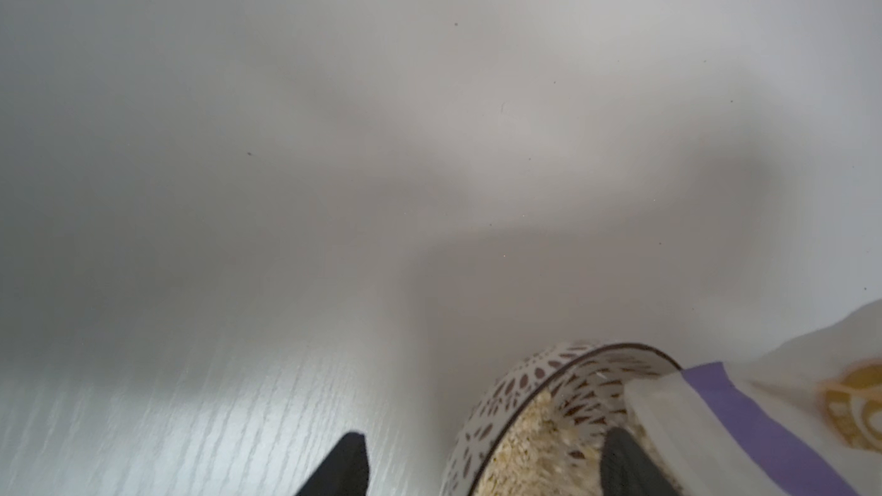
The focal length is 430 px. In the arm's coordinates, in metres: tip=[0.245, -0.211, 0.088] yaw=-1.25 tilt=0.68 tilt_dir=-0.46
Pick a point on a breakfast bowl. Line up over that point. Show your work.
Breakfast bowl: at (563, 421)
Where the gripper would land: (393, 341)
Offset right in the image: about 0.054 m
Offset up in the image: about -0.027 m
Image right, in the arm's axes = (cos(yaw), sin(yaw)) = (cos(-1.25), sin(-1.25)) = (0.315, -0.949)
Image up, in the arm's axes = (-sin(yaw), cos(yaw)) = (0.949, 0.315)
Move = offset right * image right + offset up * image up = 0.054 * (0.315, -0.949) + (-0.027) * (0.949, 0.315) = (-0.009, -0.060) m
New position = tip + move = (0.245, -0.211) + (-0.009, -0.060) = (0.236, -0.271) m
Length of the move = sqrt((-0.009)^2 + (-0.060)^2) = 0.061 m
Already lined up (within 0.02 m)? 0.061 >= 0.02, so no
